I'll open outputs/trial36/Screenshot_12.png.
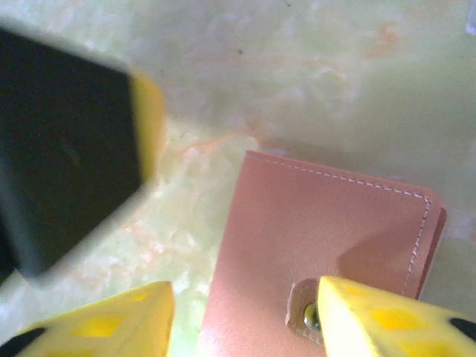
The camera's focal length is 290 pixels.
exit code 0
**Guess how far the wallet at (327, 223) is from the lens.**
approximately 4.2 inches

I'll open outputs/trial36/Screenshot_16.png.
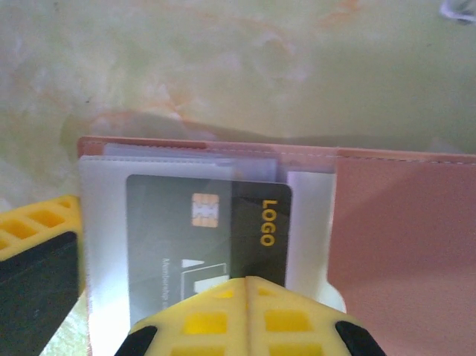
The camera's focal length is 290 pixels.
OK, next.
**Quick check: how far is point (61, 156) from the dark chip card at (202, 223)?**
approximately 3.2 inches

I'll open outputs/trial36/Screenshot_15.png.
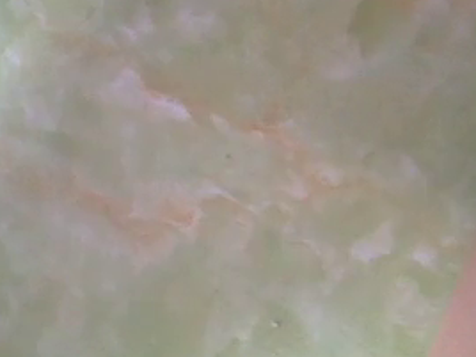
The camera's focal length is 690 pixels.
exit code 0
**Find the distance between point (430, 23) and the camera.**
approximately 7.7 inches

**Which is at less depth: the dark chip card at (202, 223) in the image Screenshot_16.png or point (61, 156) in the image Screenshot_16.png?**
the dark chip card at (202, 223) in the image Screenshot_16.png

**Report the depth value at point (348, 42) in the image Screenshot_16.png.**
approximately 3.5 inches

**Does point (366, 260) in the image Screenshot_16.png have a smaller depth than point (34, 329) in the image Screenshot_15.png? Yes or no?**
yes

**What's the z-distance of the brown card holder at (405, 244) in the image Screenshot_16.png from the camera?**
approximately 3.4 inches

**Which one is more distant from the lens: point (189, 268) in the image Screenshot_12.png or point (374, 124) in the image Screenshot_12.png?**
point (189, 268) in the image Screenshot_12.png

